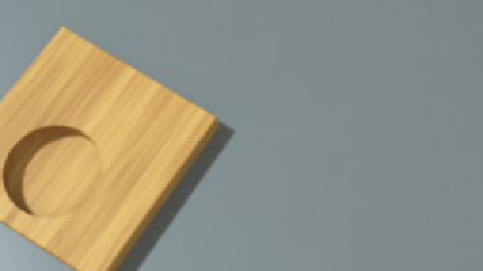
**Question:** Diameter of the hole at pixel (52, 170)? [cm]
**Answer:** 3.4 centimetres

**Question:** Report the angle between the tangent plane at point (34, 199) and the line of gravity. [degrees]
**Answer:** 90 degrees

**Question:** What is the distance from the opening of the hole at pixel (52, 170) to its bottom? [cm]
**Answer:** 0.7 centimetres

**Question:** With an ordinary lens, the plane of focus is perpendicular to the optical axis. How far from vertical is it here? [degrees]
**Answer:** 68 degrees

